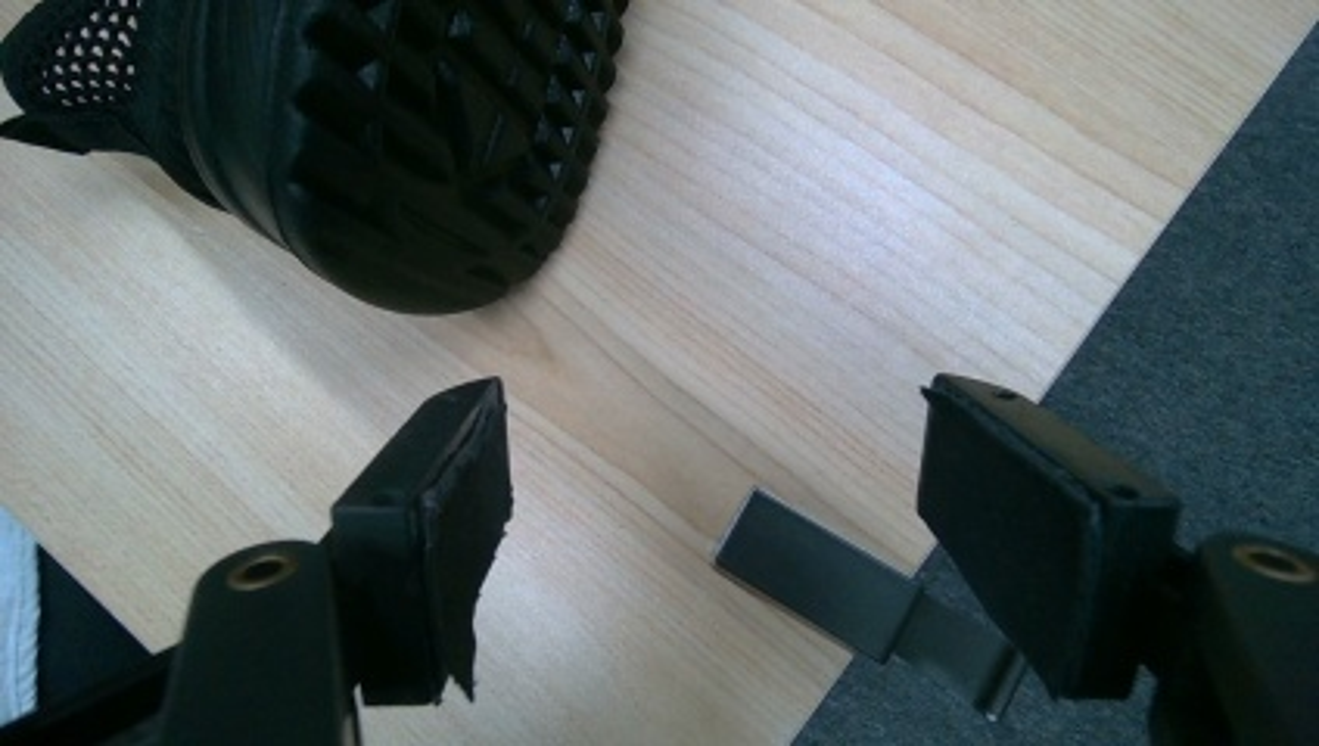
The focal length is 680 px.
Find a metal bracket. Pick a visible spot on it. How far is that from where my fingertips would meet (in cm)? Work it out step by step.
Where the fingertips would meet: pixel (712, 412), depth ~ 11.2 cm
Metal bracket: pixel (782, 551), depth ~ 16.1 cm
Forward = object depth - fingertip depth = 16.1 - 11.2 = 4.9 cm
Right of the fingertips ~ 2.1 cm
Down from the fingertips ~ 3.6 cm
Distance = sqrt(forward**2 + right**2 + down**2) = sqrt(4.9**2 + 2.1**2 + 3.6**2) = 6.4 cm
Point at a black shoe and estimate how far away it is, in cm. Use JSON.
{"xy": [377, 122], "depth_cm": 10.9}
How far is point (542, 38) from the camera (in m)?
0.142
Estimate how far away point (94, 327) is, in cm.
18.2
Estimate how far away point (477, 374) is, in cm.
17.4
